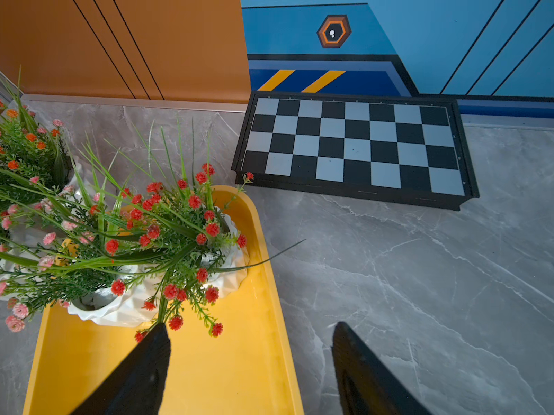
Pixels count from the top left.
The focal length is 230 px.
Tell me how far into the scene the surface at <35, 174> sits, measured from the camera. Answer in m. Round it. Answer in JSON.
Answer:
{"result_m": 0.24}
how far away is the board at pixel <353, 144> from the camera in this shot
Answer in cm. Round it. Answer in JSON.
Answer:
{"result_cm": 35}
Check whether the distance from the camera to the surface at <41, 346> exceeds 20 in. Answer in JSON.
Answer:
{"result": false}
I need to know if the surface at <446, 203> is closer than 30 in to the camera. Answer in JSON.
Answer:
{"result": true}
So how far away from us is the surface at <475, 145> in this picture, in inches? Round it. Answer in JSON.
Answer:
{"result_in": 15}
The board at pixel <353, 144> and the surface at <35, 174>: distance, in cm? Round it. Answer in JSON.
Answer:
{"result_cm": 41}
